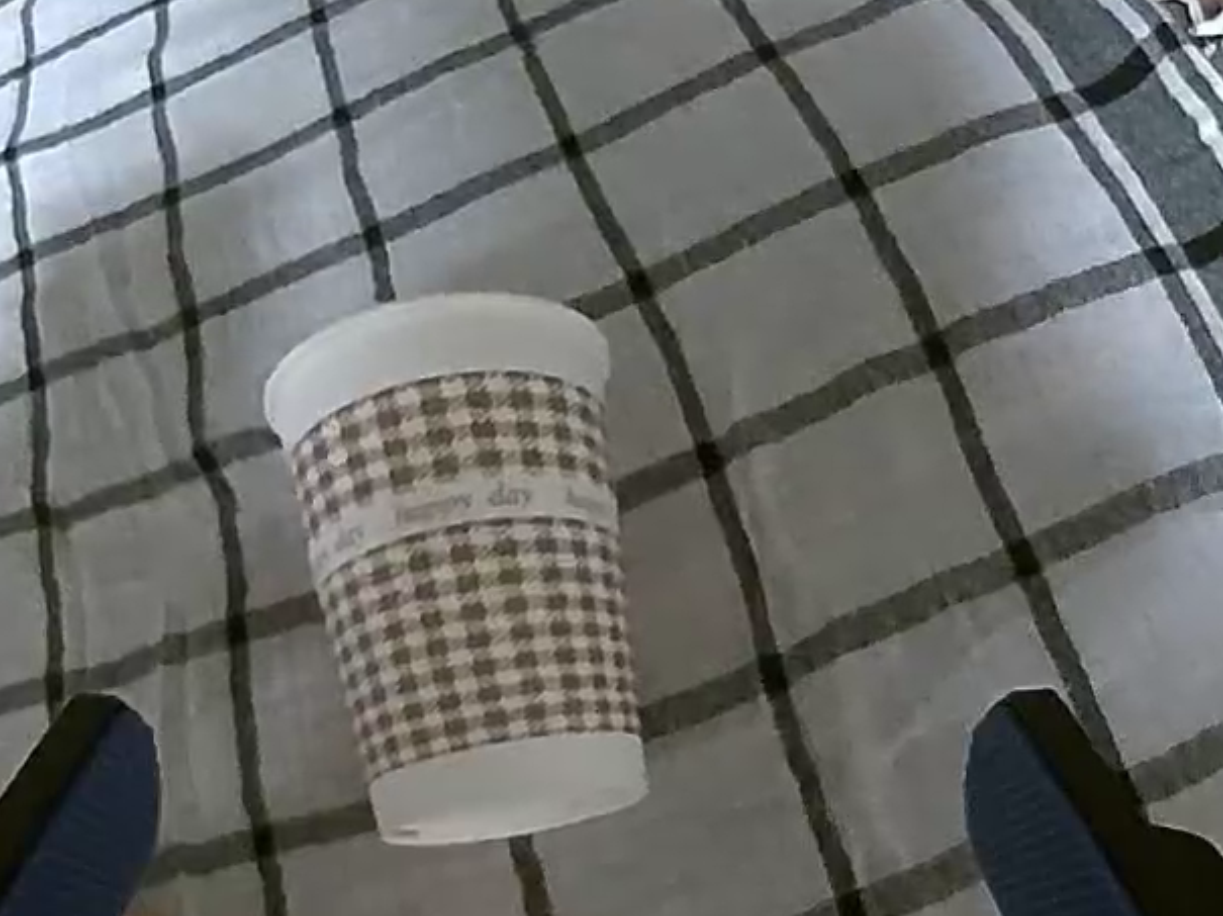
Q1. Any idea how wide the houndstooth paper cup @ 474,567 is?
A1. Roughly 58 mm.

Q2. Compute the real length of the houndstooth paper cup @ 474,567.
A2. Roughly 100 mm.

